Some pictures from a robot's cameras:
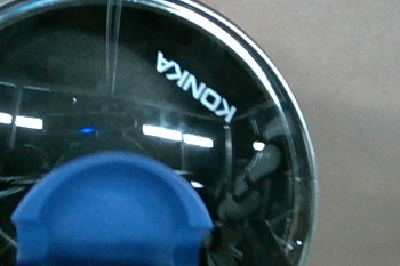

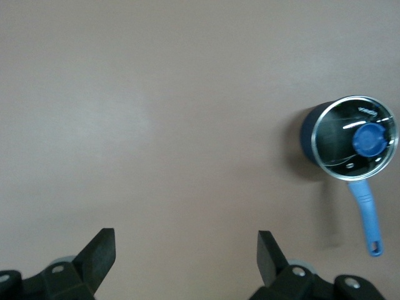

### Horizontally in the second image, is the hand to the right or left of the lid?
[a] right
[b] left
b

